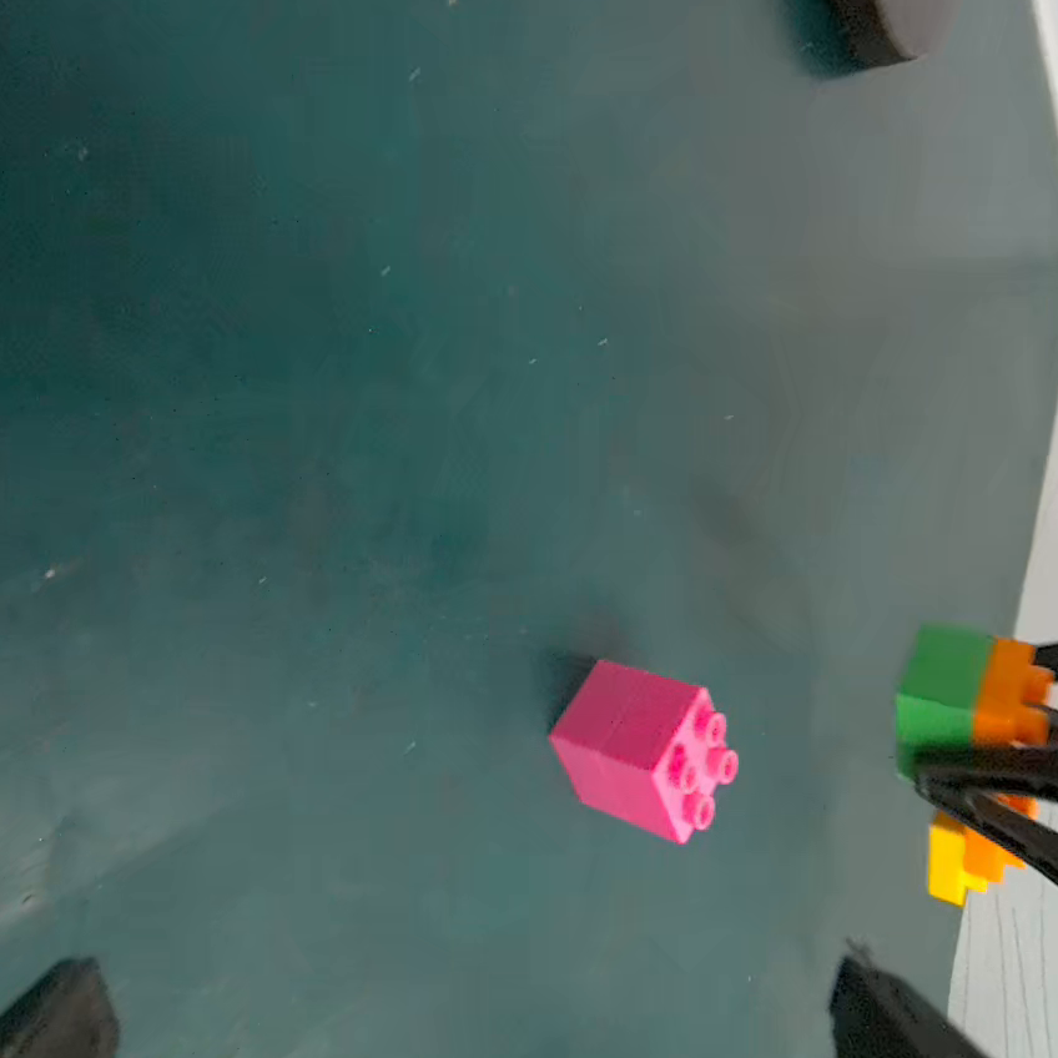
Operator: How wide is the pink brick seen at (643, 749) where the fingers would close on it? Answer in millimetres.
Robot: 50 millimetres, roughly.
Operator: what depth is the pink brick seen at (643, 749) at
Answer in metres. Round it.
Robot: Roughly 0.23 metres.
